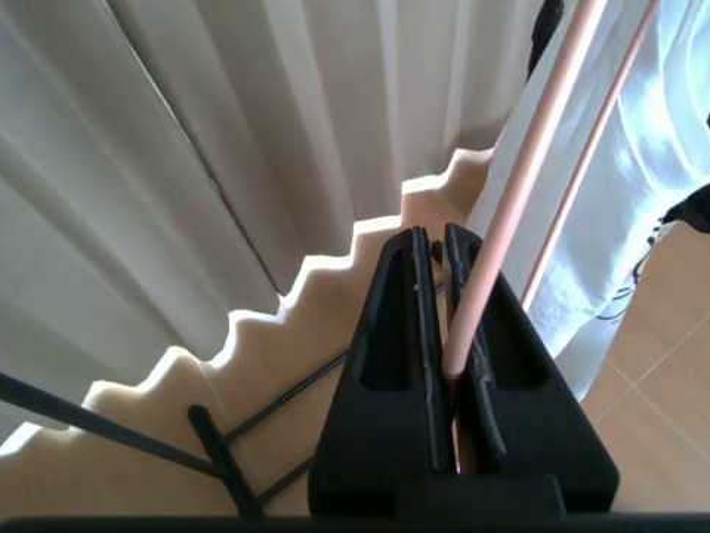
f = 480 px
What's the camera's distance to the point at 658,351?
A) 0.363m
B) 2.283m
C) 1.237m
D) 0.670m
C) 1.237m
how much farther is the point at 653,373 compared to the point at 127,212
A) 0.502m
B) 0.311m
B) 0.311m
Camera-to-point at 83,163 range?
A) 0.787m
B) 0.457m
A) 0.787m
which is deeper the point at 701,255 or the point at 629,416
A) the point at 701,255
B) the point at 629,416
A) the point at 701,255
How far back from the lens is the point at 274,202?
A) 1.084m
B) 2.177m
A) 1.084m
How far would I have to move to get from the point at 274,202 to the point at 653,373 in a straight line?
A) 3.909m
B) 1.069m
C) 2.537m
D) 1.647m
B) 1.069m
